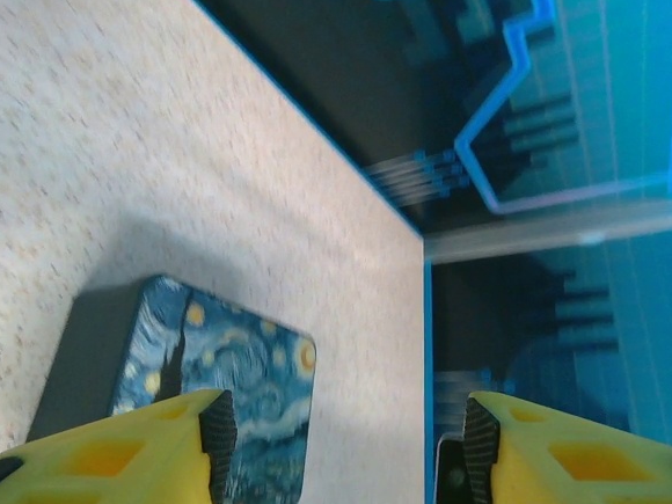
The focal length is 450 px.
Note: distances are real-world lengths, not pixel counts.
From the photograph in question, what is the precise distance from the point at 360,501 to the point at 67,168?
19.00 inches

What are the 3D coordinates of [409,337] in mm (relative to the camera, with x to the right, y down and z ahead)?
(122, 142, 750)

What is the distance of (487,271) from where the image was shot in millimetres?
861

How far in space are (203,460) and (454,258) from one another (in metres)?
0.858

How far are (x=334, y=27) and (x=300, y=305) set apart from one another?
11.84 inches

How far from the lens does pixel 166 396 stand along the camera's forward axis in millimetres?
251

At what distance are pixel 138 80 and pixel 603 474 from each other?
390mm

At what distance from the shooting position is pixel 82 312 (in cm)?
27.6

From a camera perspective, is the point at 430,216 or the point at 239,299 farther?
the point at 430,216

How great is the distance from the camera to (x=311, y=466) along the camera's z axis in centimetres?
47.3

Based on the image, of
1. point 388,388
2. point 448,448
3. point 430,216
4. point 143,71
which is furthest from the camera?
point 430,216

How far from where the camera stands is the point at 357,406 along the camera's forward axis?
22.56 inches

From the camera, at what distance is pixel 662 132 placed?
23.03 inches

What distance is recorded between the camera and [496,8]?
44.2cm

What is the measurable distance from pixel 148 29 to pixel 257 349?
0.919 feet

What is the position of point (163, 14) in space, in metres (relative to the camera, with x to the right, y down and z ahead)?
(-0.151, -0.208, 0.391)

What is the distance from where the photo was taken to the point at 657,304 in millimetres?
696

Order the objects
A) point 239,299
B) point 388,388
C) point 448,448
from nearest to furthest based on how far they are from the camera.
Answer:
point 448,448 < point 239,299 < point 388,388

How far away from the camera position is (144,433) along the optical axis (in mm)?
72

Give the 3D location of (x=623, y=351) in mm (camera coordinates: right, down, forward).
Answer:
(451, 156, 697)

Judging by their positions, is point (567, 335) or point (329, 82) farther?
point (567, 335)

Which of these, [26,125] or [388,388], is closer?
[26,125]

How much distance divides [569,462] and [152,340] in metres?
0.226
